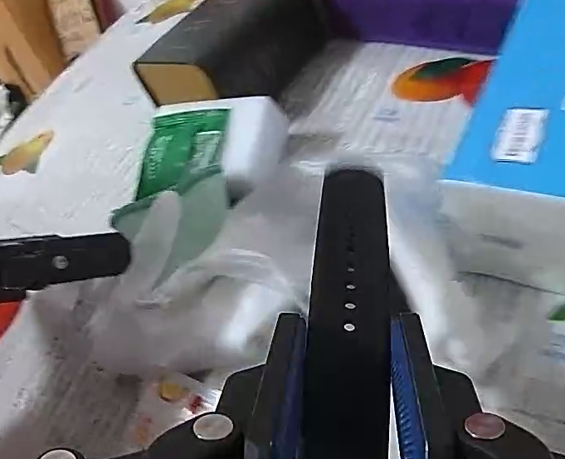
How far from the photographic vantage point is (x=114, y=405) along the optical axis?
22.6 cm

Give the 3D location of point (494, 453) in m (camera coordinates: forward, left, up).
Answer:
(0.069, -0.032, -0.036)

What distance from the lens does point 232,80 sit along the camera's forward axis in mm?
303

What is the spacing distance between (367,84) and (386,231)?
0.661 ft

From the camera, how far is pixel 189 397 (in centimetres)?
20.4

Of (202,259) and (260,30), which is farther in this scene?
(260,30)

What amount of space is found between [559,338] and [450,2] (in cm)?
21.6

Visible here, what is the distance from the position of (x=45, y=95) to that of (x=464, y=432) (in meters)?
0.58

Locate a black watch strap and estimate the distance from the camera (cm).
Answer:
(351, 266), 13.4 cm

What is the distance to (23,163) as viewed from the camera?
0.43 meters

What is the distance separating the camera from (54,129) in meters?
0.46

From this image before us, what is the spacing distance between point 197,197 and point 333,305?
0.441ft

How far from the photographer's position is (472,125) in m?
0.18

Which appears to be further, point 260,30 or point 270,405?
point 260,30

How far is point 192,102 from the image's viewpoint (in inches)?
12.62

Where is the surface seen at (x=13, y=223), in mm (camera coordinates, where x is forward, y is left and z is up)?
(372, 218, 2)

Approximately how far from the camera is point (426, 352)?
0.10m

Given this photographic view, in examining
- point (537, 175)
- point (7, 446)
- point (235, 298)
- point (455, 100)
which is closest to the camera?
point (537, 175)
